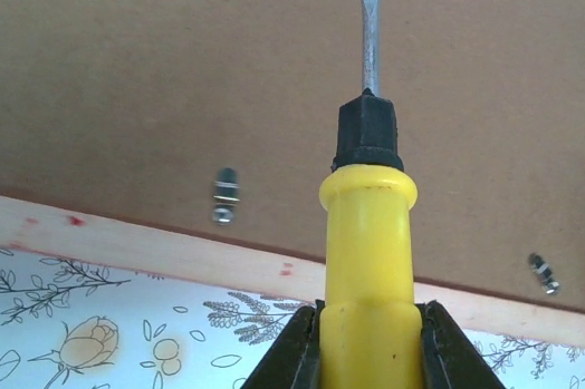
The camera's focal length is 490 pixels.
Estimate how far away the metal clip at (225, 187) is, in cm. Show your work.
Physical span ≈ 2.4 cm
Edges: (224, 224), (227, 167)
Apparent span = √((227 - 224)² + (224 - 167)²) = 57 px
Depth = focal length × physical span / apparent span = 490 × 2.4 / 57 = 20.6 cm
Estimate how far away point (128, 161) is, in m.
0.191
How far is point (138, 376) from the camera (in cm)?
17.5
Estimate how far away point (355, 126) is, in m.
0.101
